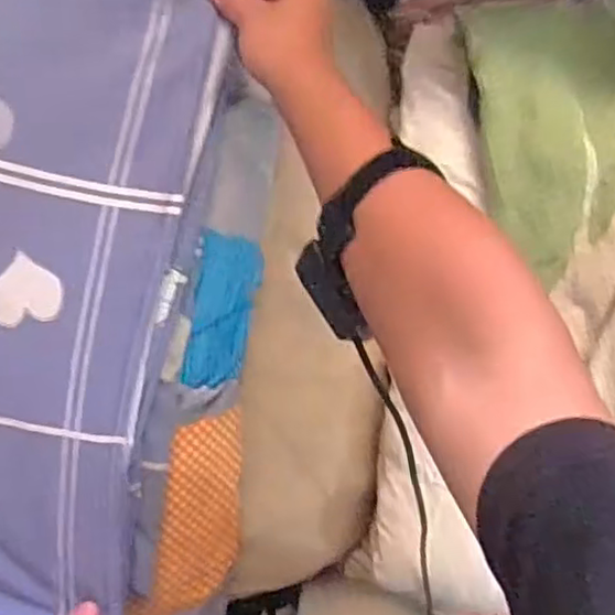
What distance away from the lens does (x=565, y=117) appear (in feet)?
2.142

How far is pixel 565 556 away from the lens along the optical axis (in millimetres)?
266

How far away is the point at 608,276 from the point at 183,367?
37.8 cm

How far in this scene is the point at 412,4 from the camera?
0.729m

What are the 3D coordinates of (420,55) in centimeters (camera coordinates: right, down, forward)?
(10.0, -22.6, 69.1)

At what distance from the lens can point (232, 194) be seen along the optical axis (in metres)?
0.597

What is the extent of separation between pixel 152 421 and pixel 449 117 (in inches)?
14.63

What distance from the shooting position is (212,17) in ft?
1.846

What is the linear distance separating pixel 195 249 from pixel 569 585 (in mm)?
380

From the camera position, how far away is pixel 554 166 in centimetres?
65.4

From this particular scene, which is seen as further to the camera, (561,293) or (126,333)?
(561,293)

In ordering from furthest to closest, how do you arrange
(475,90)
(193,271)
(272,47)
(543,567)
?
(475,90)
(193,271)
(272,47)
(543,567)

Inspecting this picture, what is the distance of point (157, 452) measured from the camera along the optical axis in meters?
0.575

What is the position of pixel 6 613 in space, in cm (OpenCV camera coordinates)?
(-23.5, 23.8, 55.3)

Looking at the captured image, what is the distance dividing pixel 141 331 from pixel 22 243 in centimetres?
10.5

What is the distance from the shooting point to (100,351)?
1.752 ft

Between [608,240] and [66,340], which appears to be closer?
[66,340]

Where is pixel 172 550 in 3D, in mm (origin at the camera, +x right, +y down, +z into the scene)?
(-112, 200, 595)

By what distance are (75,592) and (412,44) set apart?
0.553 m

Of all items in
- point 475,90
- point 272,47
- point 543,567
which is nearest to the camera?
point 543,567

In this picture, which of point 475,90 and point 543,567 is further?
point 475,90

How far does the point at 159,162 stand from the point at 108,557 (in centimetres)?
30.0

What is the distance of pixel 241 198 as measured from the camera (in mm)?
602
